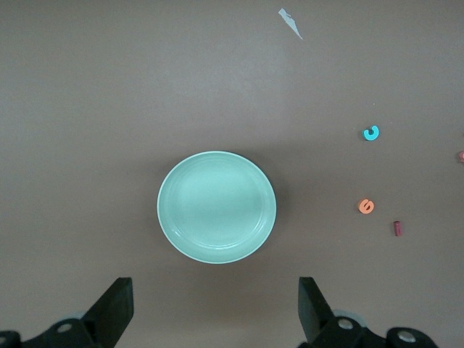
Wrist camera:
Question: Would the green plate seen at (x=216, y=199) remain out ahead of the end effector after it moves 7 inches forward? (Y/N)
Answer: Y

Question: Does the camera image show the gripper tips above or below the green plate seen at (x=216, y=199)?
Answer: below

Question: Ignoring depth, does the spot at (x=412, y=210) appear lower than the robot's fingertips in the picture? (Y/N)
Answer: N

